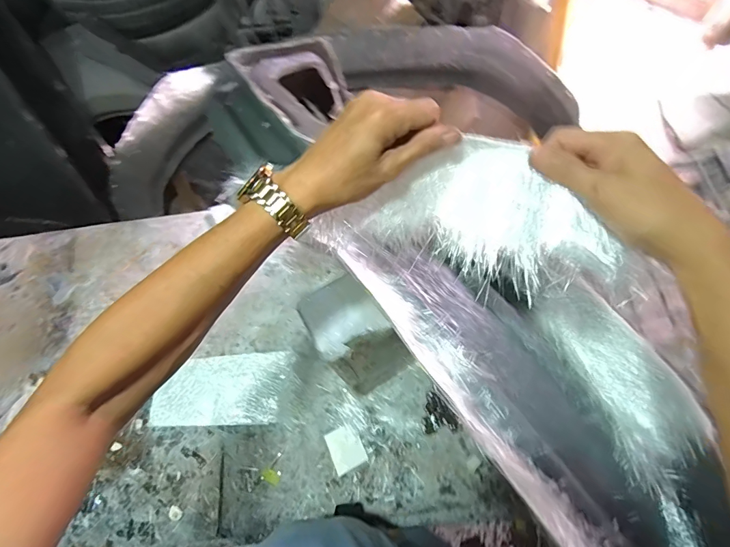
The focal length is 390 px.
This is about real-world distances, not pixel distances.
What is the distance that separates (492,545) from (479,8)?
1.786 m

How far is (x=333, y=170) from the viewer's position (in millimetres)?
289

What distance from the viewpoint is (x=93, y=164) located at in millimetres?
1469

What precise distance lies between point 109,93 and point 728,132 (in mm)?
2294

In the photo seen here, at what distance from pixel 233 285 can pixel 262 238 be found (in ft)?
0.146

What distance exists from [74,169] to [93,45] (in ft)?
1.392

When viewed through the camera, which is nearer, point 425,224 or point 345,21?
point 425,224

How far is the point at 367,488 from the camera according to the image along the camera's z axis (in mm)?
662

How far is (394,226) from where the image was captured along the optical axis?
1.150ft

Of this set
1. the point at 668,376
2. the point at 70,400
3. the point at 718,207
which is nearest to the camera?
the point at 70,400

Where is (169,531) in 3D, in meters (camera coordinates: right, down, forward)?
(-0.317, 0.419, 0.640)

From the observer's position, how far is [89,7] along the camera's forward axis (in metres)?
1.294

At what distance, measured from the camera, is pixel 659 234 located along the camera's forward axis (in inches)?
10.49

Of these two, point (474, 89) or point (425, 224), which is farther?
point (474, 89)

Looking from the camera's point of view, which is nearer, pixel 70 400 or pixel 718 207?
pixel 70 400

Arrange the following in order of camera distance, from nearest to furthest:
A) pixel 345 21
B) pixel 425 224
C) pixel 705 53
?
pixel 425 224 → pixel 345 21 → pixel 705 53

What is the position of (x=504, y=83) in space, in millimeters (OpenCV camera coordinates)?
(509, -693, 1438)

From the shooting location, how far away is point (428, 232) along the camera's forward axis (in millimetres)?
366

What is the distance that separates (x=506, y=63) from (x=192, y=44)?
1.152 m

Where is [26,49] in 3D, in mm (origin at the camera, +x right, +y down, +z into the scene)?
(-1052, -697, 1224)

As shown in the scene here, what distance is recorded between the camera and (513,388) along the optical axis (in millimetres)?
441

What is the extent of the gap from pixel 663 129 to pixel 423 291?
79.58 inches

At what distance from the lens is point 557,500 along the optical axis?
1.195 feet
